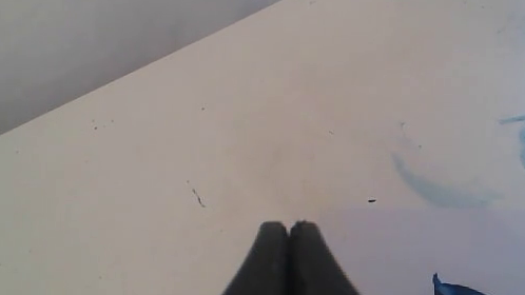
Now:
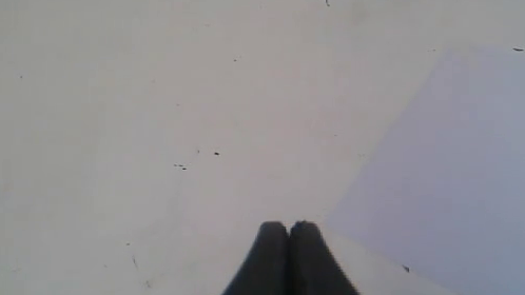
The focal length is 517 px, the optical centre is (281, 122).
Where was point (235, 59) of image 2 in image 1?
out of view
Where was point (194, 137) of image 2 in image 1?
out of view
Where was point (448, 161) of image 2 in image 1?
out of view
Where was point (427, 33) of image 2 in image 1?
[297, 208]
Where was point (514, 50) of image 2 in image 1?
[369, 201]
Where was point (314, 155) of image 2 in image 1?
out of view
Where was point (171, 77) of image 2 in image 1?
out of view
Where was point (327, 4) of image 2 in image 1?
[204, 206]
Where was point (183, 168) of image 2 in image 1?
out of view
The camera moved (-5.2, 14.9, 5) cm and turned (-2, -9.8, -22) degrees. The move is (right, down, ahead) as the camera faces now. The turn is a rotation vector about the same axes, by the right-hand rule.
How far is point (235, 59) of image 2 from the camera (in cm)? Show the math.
Same point in image 1: out of view, so can't triangulate
Estimated depth ≈ 40.1 cm
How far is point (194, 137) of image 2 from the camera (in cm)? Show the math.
Same point in image 1: out of view, so can't triangulate
Estimated depth ≈ 33.9 cm
